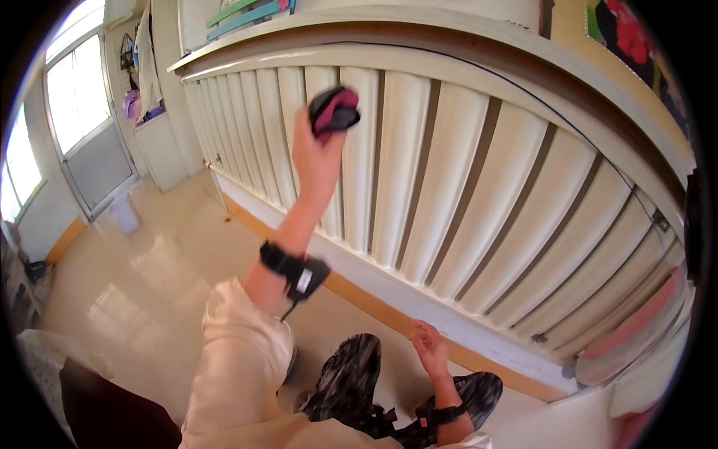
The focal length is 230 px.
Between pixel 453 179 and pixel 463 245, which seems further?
pixel 463 245

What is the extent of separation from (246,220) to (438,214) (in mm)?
1371

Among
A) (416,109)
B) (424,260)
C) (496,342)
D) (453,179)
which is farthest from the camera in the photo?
(496,342)

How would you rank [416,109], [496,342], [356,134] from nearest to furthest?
[416,109]
[356,134]
[496,342]

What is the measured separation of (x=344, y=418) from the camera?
415mm

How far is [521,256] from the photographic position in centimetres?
32.4

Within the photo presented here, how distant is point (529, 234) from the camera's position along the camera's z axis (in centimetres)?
29.1

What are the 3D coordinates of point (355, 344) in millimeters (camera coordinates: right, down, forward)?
(12, 341, 609)

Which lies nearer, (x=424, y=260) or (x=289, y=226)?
(x=289, y=226)

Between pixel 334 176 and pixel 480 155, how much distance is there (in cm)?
21.2

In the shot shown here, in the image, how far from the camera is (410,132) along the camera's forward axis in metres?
0.328

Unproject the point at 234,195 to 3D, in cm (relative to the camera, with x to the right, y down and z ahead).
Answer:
(-71.7, -19.5, 127.5)

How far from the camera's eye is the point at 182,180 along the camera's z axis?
5.358 ft

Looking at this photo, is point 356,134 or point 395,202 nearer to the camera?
point 356,134

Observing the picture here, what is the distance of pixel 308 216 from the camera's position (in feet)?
0.965

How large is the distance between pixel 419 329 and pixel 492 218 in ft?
0.958

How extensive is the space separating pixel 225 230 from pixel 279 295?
4.615 ft

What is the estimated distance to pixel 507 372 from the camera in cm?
73.4

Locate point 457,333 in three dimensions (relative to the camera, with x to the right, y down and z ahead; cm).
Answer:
(38.2, 38.3, 70.1)

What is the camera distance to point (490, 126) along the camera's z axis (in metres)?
0.251

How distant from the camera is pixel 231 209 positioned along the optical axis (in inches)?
57.41

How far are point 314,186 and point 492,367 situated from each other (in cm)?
121.2

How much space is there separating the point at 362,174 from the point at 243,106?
0.428 metres
